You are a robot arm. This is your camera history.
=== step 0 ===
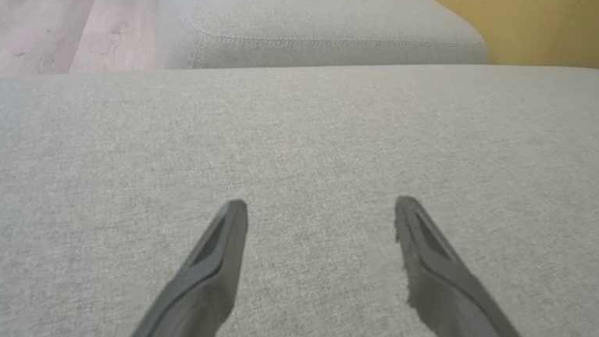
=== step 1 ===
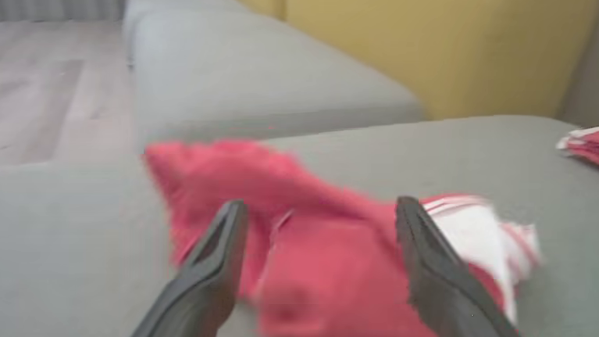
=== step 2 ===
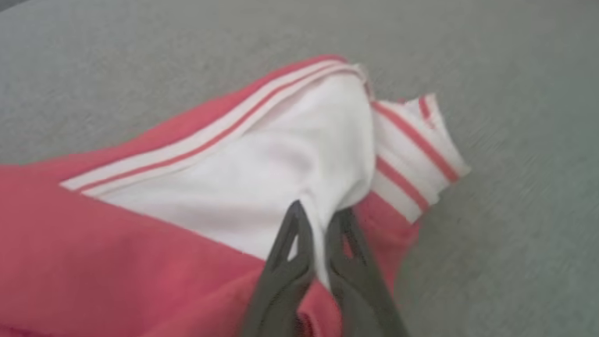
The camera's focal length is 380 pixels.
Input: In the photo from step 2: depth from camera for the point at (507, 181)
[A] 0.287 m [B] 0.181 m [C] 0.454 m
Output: B
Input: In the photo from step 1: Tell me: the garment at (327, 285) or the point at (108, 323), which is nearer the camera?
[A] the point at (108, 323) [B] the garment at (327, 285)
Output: B
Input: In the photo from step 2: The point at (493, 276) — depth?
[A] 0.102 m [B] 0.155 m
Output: B
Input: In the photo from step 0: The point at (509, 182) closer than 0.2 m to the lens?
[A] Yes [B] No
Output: B
